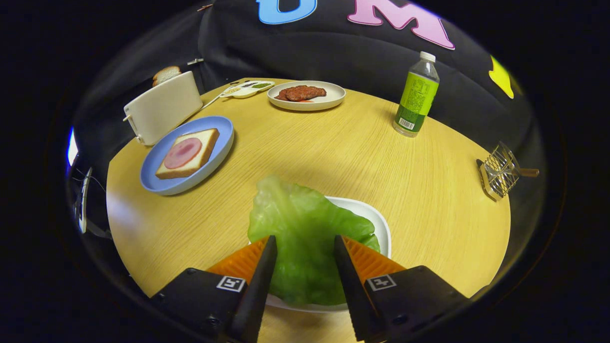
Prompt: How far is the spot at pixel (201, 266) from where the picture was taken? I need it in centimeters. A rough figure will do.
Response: 12 centimeters

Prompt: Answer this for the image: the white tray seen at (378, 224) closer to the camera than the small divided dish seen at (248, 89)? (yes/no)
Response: yes

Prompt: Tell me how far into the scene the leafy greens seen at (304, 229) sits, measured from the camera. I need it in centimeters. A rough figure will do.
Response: 14 centimeters

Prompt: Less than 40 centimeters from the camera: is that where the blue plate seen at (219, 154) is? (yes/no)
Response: yes

